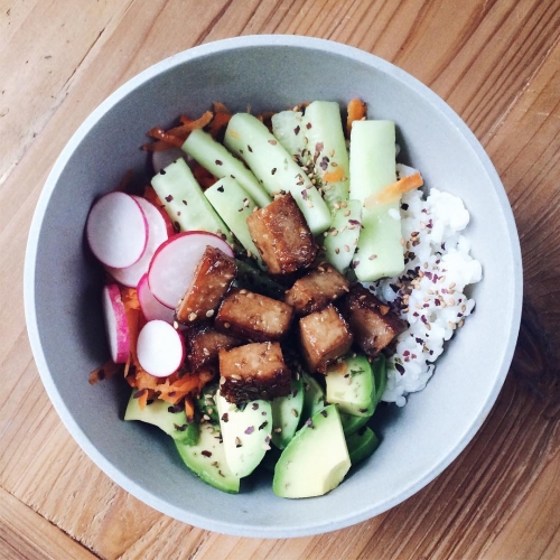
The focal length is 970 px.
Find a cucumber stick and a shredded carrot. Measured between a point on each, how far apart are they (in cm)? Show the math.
Cucumber stick: pixel (381, 214), depth ≈ 37.2 cm
Shredded carrot: pixel (394, 190), depth ≈ 37.3 cm
Offset across the image ≈ 1.0 cm
Depth offset = 37.3 − 37.2 = 0.1 cm
Total distance = √(offset across the image² + depth offset²) = √(1.0² + 0.1²) = 1.0 cm
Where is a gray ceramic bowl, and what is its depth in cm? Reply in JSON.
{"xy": [82, 281], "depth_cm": 38.2}
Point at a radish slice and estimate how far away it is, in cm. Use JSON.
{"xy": [150, 246], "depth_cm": 38.1}
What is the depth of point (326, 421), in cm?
36.3
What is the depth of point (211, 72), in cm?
37.1
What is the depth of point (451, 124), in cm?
35.2
